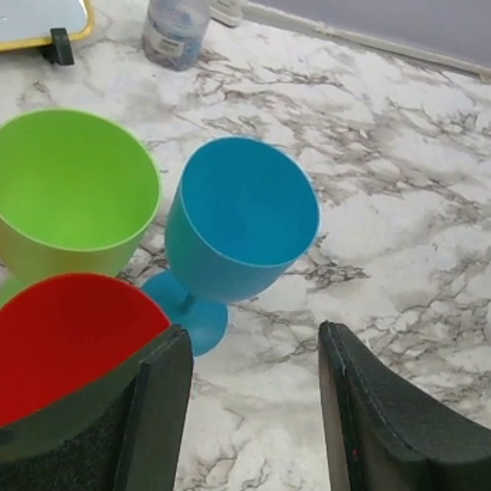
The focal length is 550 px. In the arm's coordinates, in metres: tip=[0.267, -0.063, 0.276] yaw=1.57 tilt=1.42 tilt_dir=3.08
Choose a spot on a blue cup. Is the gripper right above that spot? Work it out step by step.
Blue cup: at (242, 222)
Spot straight below the gripper: (111, 485)
Error right in the image ≈ 0.048 m
Error up in the image ≈ 0.152 m
Image right, in the arm's axes = (cos(yaw), sin(yaw)) = (cos(1.57), sin(1.57)) = (0.001, 1.000)
Image up, in the arm's axes = (-sin(yaw), cos(yaw)) = (-1.000, 0.001)
Move = error right × image right + error up × image up = 0.048 × (0.001, 1.000) + 0.152 × (-1.000, 0.001) = (-0.152, 0.048) m
New position = tip + move = (0.267, -0.063) + (-0.152, 0.048) = (0.115, -0.015) m
Length of the move = √((-0.152)² + 0.048²) = 0.159 m
Lined up (within 0.02 m)? 0.159 ≥ 0.02, so no
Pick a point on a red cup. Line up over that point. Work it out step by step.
Red cup: at (73, 325)
Spot straight below the gripper: (111, 485)
Error right in the image ≈ -0.044 m
Error up in the image ≈ 0.049 m
Image right, in the arm's axes = (cos(yaw), sin(yaw)) = (cos(1.57), sin(1.57)) = (0.001, 1.000)
Image up, in the arm's axes = (-sin(yaw), cos(yaw)) = (-1.000, 0.001)
Move = error right × image right + error up × image up = -0.044 × (0.001, 1.000) + 0.049 × (-1.000, 0.001) = (-0.049, -0.044) m
New position = tip + move = (0.267, -0.063) + (-0.049, -0.044) = (0.218, -0.107) m
Length of the move = √((-0.049)² + (-0.044)²) = 0.066 m
Lined up before moving (within 0.02 m)? 0.066 ≥ 0.02, so no
